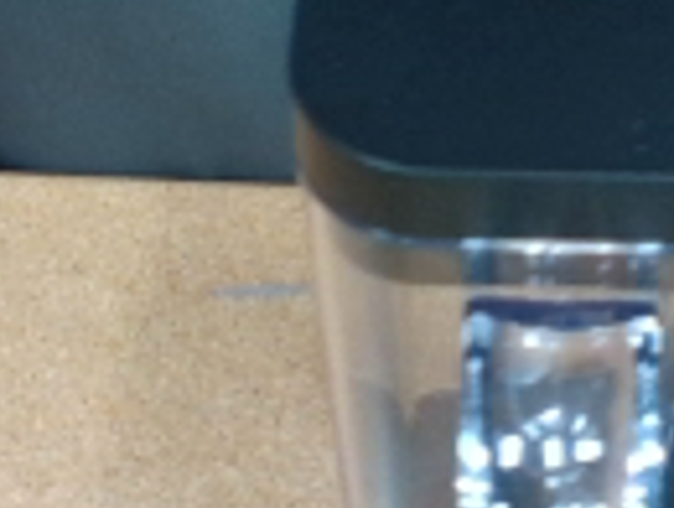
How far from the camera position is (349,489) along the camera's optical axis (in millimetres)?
305

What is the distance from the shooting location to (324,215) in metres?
0.219

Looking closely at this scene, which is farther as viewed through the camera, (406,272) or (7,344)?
(7,344)

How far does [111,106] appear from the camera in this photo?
22.01 inches

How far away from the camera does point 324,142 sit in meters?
0.206

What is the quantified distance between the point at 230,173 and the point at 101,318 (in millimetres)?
73

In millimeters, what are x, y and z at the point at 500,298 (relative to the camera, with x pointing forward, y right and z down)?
(222, 23, 6)

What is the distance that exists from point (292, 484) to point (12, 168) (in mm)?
174

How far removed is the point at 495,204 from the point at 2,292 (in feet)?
1.255

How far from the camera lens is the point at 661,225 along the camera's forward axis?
0.206 metres

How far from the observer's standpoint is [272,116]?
0.551 meters

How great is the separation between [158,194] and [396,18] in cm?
37.3

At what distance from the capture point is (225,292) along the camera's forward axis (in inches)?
21.89

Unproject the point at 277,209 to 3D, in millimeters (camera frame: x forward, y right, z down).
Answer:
(574, -22, -16)

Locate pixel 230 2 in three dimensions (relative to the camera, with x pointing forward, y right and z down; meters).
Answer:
(0.505, -0.034, -0.080)

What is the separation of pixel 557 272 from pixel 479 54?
3.2 centimetres

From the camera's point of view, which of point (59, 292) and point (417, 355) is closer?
point (417, 355)

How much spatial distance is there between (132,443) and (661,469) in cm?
33.3

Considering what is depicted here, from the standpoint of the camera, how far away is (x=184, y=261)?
564 millimetres

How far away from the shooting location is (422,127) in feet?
0.671
